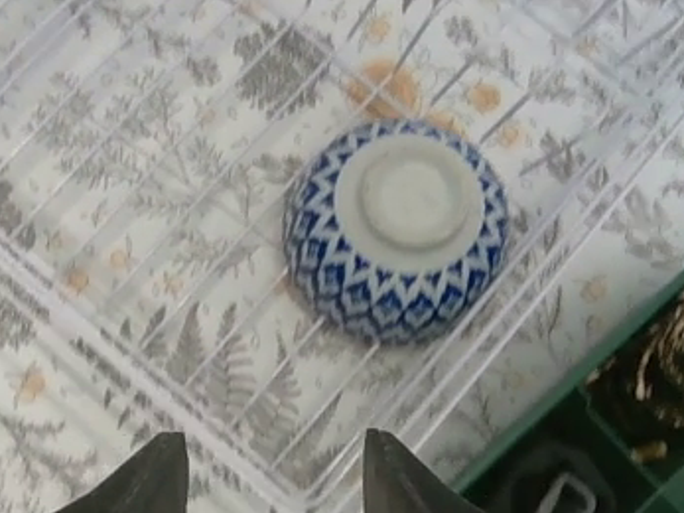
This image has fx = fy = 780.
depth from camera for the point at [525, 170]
about 0.453 metres
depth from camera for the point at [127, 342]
about 0.402 metres
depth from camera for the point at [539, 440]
about 0.332 metres
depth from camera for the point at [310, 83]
about 0.457 metres
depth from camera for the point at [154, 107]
about 0.444 metres
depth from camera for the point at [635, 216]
about 0.451 metres
